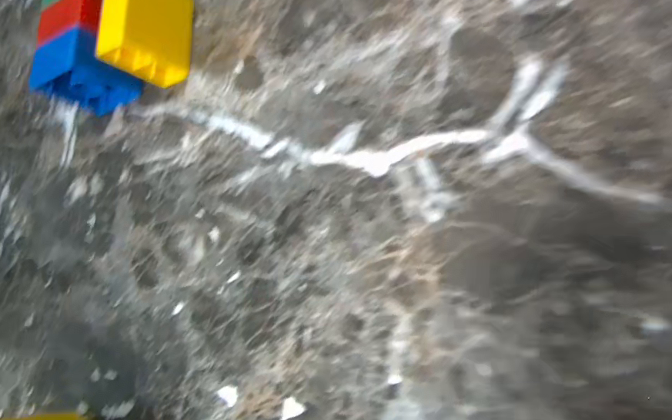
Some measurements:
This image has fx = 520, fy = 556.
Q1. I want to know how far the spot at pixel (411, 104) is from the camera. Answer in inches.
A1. About 6.7 inches.

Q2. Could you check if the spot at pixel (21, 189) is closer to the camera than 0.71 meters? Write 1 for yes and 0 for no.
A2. 1

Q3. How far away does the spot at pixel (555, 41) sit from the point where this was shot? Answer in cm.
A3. That's 14.2 centimeters.

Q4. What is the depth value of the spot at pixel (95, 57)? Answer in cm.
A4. It's roughly 24.5 centimeters from the lens.

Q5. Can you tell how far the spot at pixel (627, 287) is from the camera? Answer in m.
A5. Estimated at 0.120 meters.

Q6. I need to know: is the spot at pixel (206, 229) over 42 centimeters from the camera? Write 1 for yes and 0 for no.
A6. 0

